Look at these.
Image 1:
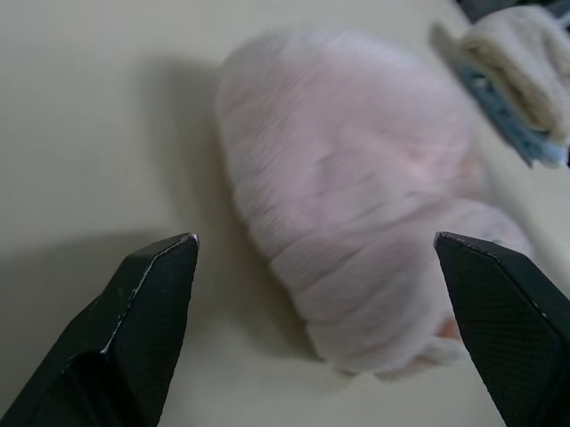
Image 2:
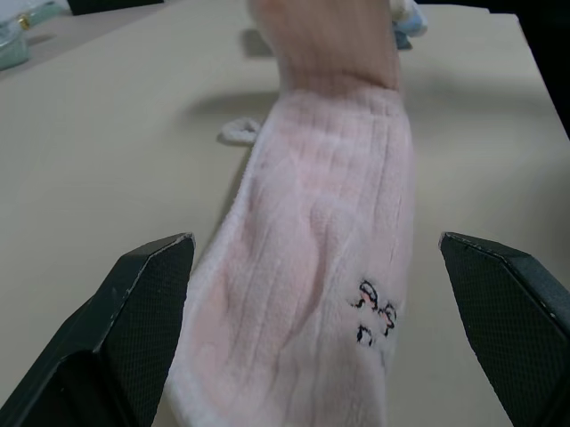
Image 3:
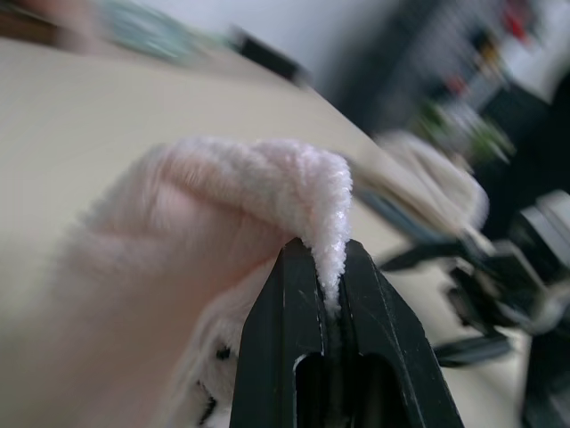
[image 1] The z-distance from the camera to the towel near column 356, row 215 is 11.3 centimeters.
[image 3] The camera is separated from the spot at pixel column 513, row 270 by 24.7 centimeters.
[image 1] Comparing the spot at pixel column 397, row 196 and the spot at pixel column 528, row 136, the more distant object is the spot at pixel column 528, row 136.
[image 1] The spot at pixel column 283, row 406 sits 10.6 centimeters from the camera.
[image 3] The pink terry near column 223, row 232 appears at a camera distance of 10.0 centimeters.
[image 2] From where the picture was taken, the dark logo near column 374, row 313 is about 13.9 centimeters away.
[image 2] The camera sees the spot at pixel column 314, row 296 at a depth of 14.4 centimeters.
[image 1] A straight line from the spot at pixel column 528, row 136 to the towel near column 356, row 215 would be 42.7 centimeters long.
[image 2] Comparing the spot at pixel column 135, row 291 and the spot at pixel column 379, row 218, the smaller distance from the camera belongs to the spot at pixel column 135, row 291.
